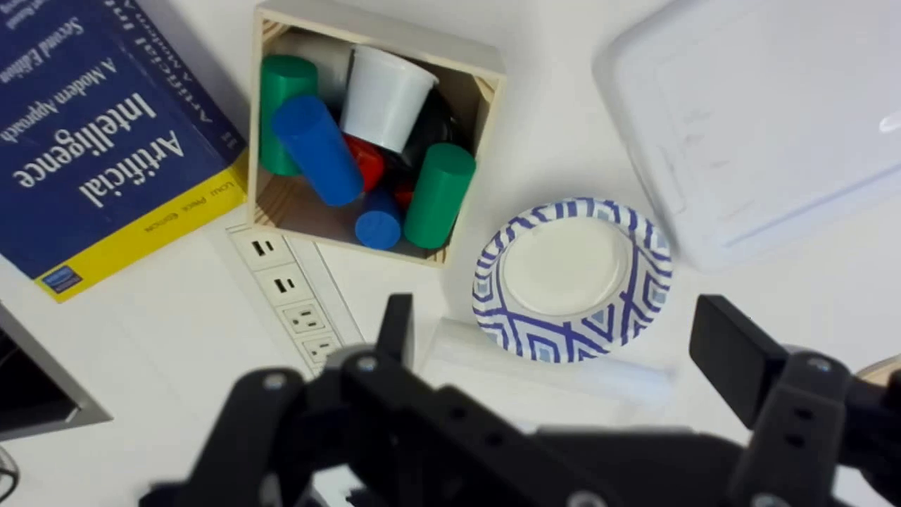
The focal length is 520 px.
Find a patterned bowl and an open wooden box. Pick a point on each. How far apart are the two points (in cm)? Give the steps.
Patterned bowl: pixel (563, 270), depth ≈ 41.7 cm
Open wooden box: pixel (380, 32), depth ≈ 28.0 cm
Offset in the image plane ≈ 18.5 cm
Depth offset = 41.7 - 28.0 = 13.7 cm
Distance = sqrt(offset in the image plane^2 + depth offset^2) = sqrt(18.5^2 + 13.7^2) = 23.0 cm
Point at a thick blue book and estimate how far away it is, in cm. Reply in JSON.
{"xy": [99, 134], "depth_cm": 30.9}
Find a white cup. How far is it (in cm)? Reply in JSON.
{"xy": [388, 99], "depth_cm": 27.0}
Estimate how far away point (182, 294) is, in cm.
43.3
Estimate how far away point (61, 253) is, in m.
0.355
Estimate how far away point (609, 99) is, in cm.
34.2
